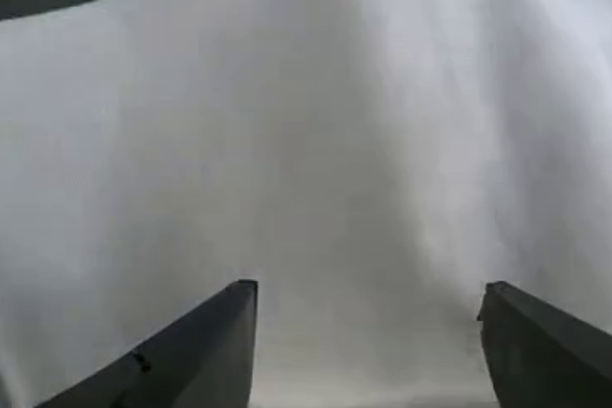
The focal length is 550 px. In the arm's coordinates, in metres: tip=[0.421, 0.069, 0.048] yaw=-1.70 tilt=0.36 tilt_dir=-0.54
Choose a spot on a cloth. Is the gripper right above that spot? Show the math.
Cloth: pixel (353, 119)
Going straight down, the gripper lands at: (342, 280)
Error right in the picture ≈ 0.002 m
Error up in the picture ≈ 0.046 m
Picture right, in the arm's axes = (cos(yaw), sin(yaw)) = (cos(-1.70), sin(-1.70)) = (-0.129, -0.992)
Picture up, in the arm's axes = (-sin(yaw), cos(yaw)) = (0.992, -0.129)
Move = error right × picture right + error up × picture up = 0.002 × (-0.129, -0.992) + 0.046 × (0.992, -0.129) = (0.045, -0.008) m
Goal = tip + move = (0.421, 0.069) + (0.045, -0.008) = (0.466, 0.061) m
Length of the move = √(0.045² + (-0.008)²) = 0.046 m
Lined up (within 0.02 m)? 0.046 ≥ 0.02, so no
